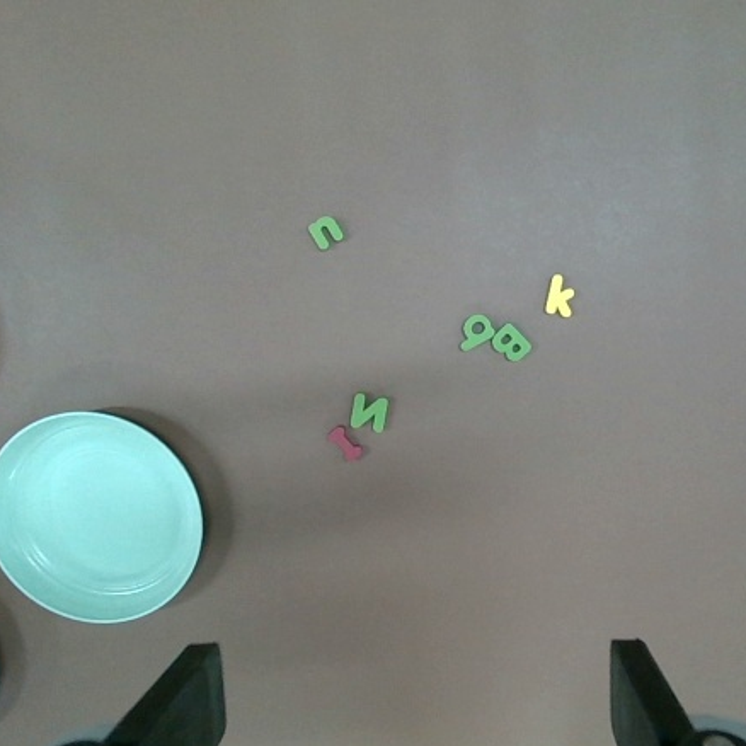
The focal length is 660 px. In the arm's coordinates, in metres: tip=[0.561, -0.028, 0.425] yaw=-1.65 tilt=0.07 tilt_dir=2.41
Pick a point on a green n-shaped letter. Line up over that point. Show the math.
Green n-shaped letter: at (373, 413)
Spot straight below the gripper: (463, 397)
Gap right in the image ≈ -0.080 m
Gap up in the image ≈ -0.011 m
Image right, in the arm's axes = (cos(yaw), sin(yaw)) = (cos(-1.65), sin(-1.65)) = (-0.079, -0.997)
Image up, in the arm's axes = (-sin(yaw), cos(yaw)) = (0.997, -0.079)
Move = gap right * image right + gap up * image up = -0.080 * (-0.079, -0.997) + (-0.011) * (0.997, -0.079) = (-0.005, 0.081) m
Target = tip + move = (0.561, -0.028) + (-0.005, 0.081) = (0.556, 0.053) m
Distance to move = sqrt((-0.005)^2 + 0.081^2) = 0.081 m
Already lined up (within 0.02 m)? 0.081 >= 0.02, so no
